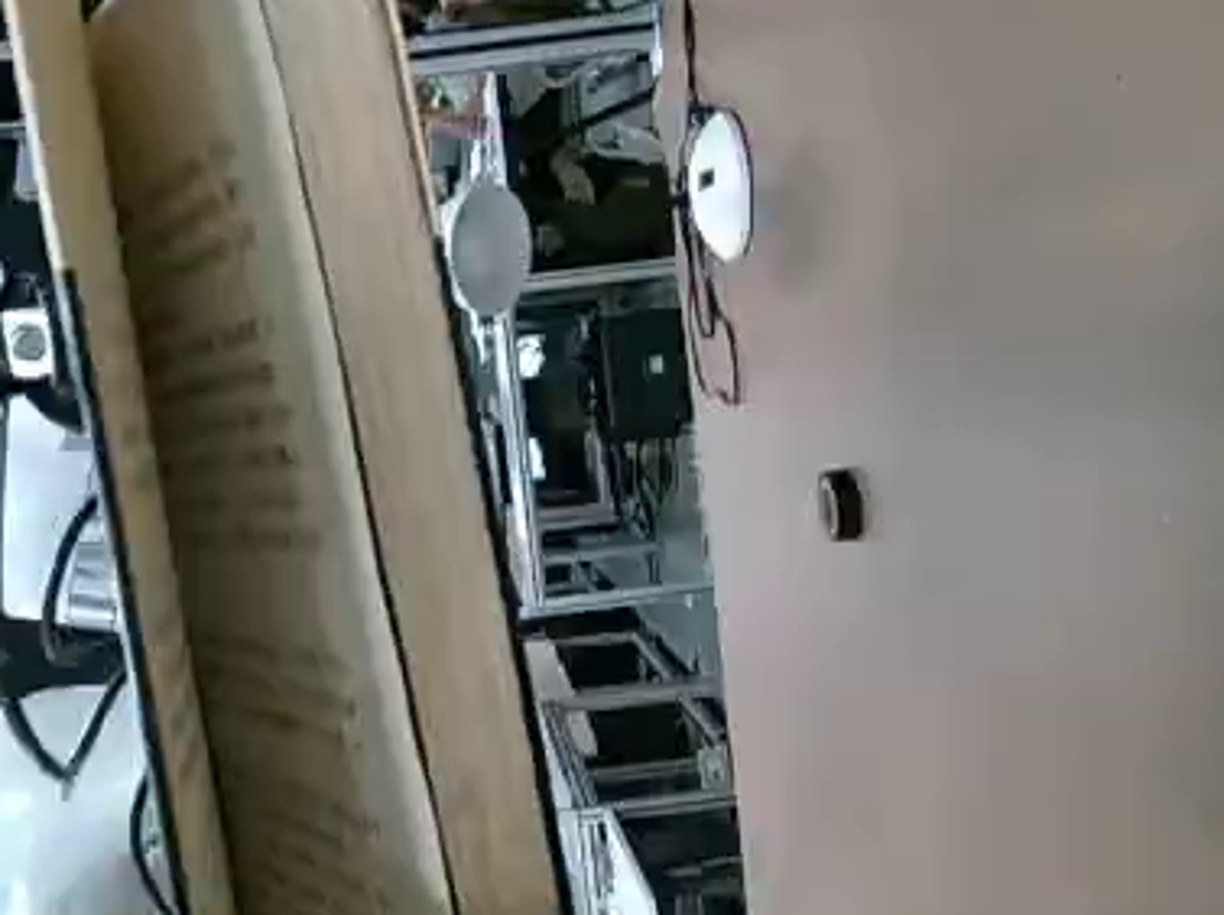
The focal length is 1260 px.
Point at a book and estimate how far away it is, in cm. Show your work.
Position in the image: (349, 770)
Opposite edges: (128, 613), (495, 542)
Apparent size = sqrt((495 - 128)^2 + (613 - 542)^2) = 374 px
Physical size ≈ 5.3 cm
Depth = focal length * physical size / apparent size = 1260 * 5.3 / 374 = 17.9 cm
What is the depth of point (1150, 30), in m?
0.521
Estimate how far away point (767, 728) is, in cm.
136.1
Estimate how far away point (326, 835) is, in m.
0.195
